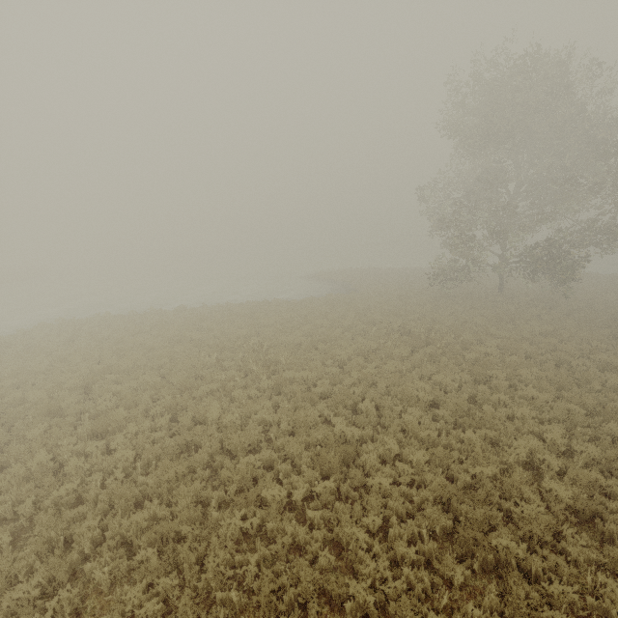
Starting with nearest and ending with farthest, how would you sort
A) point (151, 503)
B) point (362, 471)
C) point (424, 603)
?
point (424, 603) → point (151, 503) → point (362, 471)

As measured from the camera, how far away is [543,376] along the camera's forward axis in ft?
42.3

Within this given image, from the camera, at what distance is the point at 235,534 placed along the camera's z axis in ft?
21.2

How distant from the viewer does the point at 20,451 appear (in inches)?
347

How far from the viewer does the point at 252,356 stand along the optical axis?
14203 mm

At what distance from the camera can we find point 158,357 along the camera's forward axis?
591 inches

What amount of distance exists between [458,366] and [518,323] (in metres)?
9.10

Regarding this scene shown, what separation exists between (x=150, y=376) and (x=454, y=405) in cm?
1222

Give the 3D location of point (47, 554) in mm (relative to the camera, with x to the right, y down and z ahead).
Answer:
(-4933, 4641, 5836)

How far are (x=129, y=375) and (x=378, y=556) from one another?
494 inches

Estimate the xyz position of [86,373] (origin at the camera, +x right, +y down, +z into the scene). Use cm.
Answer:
(-975, 281, 1353)

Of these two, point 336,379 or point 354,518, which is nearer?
point 354,518

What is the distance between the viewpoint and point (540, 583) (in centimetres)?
559

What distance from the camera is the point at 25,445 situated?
9.44 metres

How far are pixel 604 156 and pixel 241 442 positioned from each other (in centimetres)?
2647

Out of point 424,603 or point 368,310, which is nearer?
point 424,603

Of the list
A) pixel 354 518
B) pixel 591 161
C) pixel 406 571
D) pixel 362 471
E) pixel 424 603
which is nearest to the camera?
pixel 424 603

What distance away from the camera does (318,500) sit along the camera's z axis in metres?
7.22

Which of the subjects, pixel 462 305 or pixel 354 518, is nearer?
pixel 354 518

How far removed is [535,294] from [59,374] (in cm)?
3419

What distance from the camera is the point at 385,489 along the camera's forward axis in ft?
24.6

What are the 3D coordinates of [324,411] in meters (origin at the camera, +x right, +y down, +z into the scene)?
(0.54, 3.49, 10.48)
